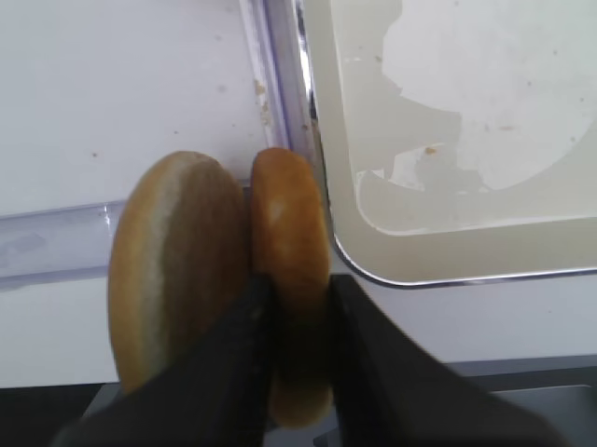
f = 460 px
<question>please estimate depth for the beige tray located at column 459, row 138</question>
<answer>6.9 inches.</answer>
